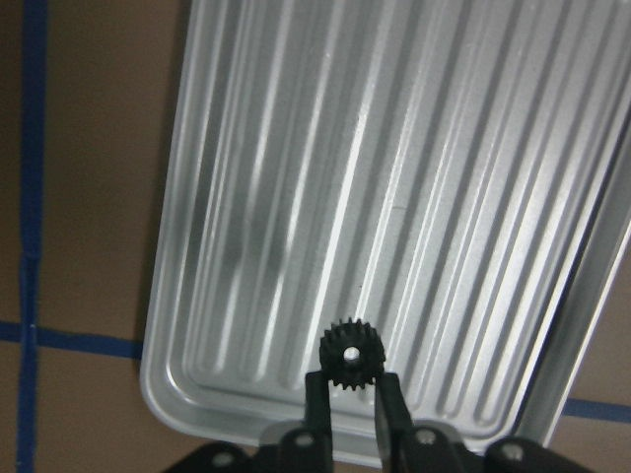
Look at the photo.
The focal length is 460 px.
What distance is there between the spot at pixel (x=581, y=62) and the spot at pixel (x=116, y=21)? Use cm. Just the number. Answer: 19.6
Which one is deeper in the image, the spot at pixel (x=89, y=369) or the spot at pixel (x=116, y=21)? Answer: spot at pixel (x=89, y=369)
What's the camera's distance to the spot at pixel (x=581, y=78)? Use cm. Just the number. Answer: 19.6
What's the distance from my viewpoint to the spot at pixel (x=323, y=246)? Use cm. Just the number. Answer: 21.0
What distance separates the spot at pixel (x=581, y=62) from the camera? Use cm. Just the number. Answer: 19.5
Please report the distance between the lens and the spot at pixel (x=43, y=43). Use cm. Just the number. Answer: 18.9
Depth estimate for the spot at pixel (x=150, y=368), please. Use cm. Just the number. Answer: 21.0
